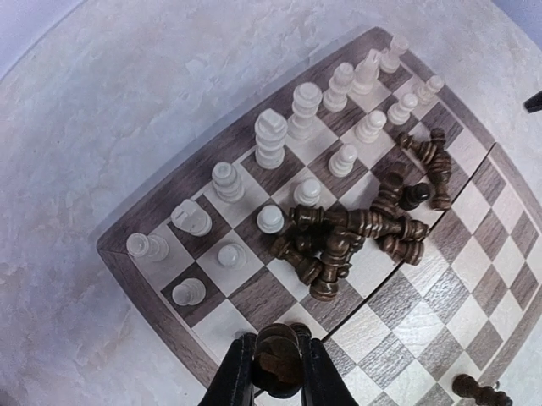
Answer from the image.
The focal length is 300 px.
[INFO] pixel (124, 317) z-depth: 0.192 m
[INFO] sensor-to-pixel (337, 201) distance: 0.187 m
[INFO] pixel (22, 243) depth (from camera): 0.199 m
